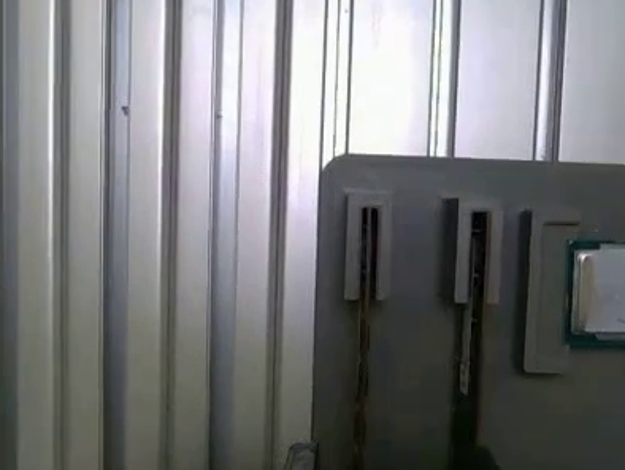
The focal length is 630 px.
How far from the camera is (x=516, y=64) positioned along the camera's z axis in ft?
0.754

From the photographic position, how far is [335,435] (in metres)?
0.226

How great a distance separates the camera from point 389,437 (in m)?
0.225

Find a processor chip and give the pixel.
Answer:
(614,291)

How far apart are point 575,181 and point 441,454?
11.0 centimetres

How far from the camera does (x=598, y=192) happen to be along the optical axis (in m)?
0.220

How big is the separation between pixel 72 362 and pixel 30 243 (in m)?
0.046

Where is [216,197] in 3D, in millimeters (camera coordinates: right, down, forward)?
(-35, -13, 234)

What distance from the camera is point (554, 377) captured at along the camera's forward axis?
0.223 m

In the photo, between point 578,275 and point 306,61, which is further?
point 306,61

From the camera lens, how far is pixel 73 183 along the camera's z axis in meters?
0.234

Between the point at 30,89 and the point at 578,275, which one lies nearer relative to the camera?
the point at 578,275

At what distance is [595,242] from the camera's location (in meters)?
0.212

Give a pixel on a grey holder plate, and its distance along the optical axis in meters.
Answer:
(424, 199), 0.223 meters

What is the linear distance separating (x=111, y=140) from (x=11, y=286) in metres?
0.066

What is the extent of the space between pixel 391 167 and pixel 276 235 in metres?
0.049

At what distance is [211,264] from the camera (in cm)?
23.5

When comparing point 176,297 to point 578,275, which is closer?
point 578,275

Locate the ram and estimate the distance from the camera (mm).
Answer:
(364,359), 224 mm

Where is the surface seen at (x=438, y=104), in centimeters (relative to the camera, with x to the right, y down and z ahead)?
(4.6, -4.8, 23.1)
